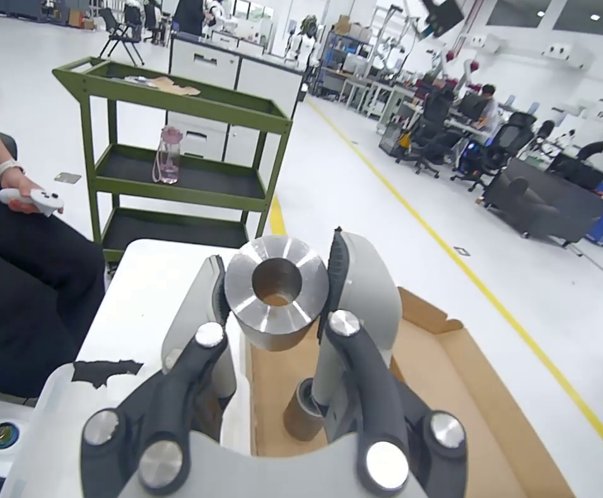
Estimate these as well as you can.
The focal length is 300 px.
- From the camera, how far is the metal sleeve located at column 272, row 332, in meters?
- 0.10 meters.
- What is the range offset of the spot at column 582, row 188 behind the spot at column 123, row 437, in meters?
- 2.62 meters.
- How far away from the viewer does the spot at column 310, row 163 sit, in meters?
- 3.03 meters.
